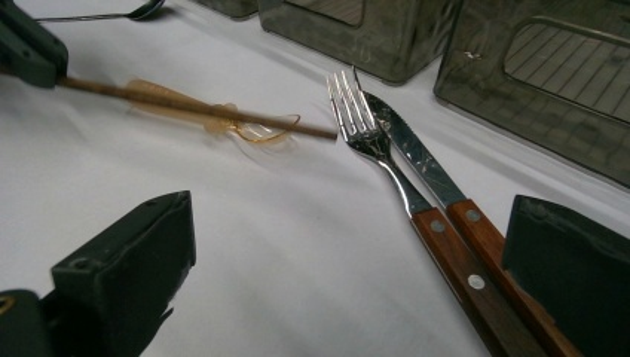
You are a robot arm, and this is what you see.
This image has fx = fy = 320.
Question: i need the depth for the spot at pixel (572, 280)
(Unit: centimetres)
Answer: 6.6 centimetres

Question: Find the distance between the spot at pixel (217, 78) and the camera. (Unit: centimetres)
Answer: 23.9 centimetres

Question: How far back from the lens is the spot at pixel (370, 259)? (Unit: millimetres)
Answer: 139 millimetres

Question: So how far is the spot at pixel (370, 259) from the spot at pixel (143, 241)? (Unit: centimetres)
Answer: 9.9 centimetres

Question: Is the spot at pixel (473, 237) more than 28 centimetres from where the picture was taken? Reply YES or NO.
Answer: NO

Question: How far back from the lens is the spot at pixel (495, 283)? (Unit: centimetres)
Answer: 12.5 centimetres

